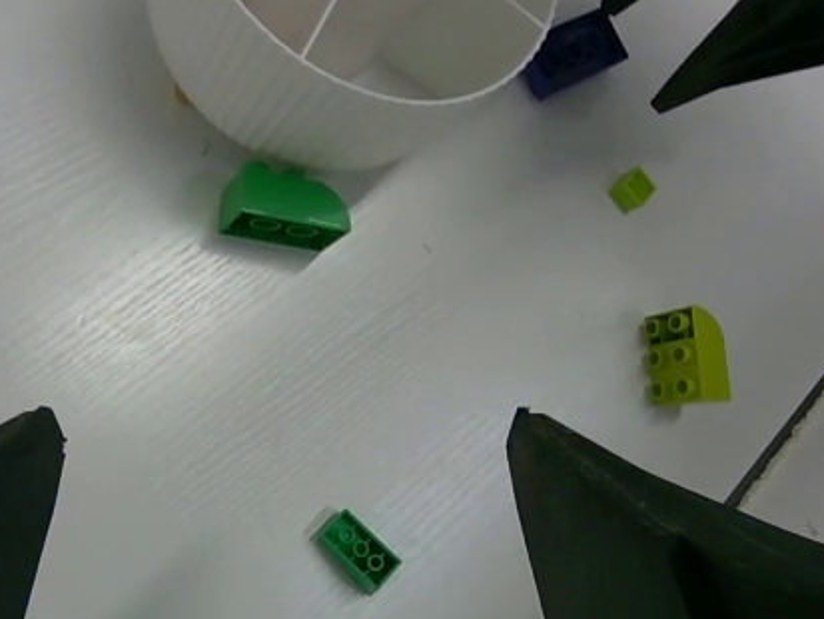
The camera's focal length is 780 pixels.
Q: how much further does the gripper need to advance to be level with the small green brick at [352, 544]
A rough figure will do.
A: Approx. 6 cm.
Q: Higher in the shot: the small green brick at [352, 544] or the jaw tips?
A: The jaw tips.
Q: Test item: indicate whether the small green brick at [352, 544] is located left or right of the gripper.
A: Right.
